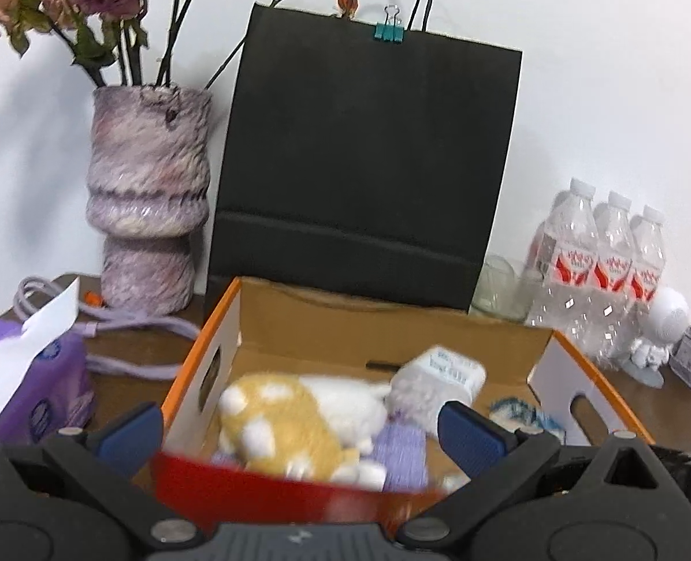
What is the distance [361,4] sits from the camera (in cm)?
41.3

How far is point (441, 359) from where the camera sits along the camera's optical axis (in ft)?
1.193

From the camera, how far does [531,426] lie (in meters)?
0.335

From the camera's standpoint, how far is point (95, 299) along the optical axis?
0.418 metres

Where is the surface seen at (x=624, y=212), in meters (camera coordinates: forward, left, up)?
(0.452, -0.350, 0.087)

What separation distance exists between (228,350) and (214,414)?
6.2cm

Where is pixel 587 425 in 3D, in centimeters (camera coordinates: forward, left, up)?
(32.1, -21.6, -12.3)

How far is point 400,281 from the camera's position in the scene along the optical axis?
0.400m

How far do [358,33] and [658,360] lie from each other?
1.874 feet

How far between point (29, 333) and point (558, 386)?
44.2cm

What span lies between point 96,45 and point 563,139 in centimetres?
52.1

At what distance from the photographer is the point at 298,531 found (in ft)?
0.189

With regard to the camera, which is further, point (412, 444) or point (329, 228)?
point (329, 228)

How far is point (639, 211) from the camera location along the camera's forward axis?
48.6 centimetres

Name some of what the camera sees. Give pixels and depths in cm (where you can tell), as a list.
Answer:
- clear plastic swab box (444, 377)
- orange-rimmed cardboard box (467, 333): 40.6 cm
- yellow-and-white plush toy (299, 426): 21.8 cm
- black paper bag (363, 160): 37.2 cm

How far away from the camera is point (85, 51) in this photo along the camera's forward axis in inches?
12.02

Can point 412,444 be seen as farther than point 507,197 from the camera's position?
No
